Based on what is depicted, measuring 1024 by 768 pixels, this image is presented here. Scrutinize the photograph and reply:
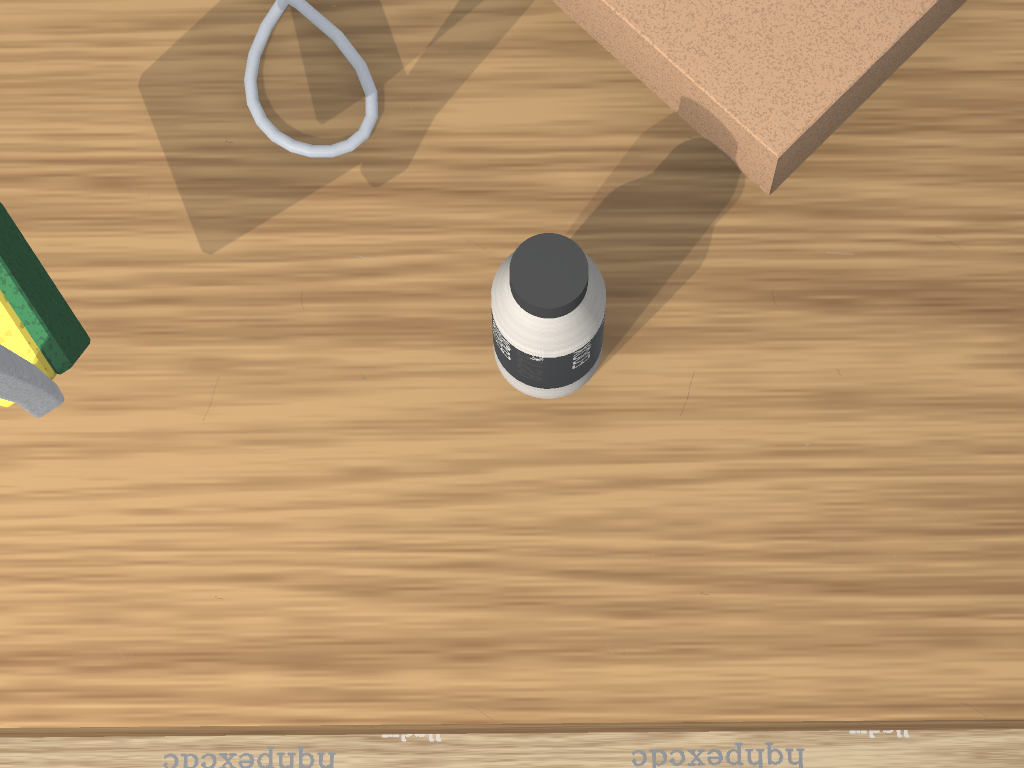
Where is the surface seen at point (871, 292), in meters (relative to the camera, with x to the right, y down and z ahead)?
(0.149, -0.038, 1.134)

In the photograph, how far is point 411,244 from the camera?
1142 millimetres

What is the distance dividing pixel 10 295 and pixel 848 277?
38.9cm

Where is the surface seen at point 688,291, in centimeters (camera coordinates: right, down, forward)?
(7.3, -3.8, 113.5)

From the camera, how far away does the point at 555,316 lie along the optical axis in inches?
40.90

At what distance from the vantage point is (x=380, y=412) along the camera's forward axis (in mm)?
1122

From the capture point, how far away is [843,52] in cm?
111.3

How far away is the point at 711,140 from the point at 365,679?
0.878 ft

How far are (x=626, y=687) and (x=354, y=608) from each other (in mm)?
114

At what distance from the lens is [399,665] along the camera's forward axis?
3.588 ft

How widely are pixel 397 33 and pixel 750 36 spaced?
155mm

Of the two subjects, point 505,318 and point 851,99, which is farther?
point 851,99

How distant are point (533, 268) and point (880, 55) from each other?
0.186 meters

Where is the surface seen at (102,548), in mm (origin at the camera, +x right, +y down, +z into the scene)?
(-166, 67, 1107)

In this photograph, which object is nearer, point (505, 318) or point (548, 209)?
point (505, 318)

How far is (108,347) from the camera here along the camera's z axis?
44.51 inches

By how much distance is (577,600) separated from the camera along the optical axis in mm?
1100

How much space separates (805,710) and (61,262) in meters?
0.358

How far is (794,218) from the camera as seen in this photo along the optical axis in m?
1.143

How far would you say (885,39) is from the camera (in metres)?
1.115
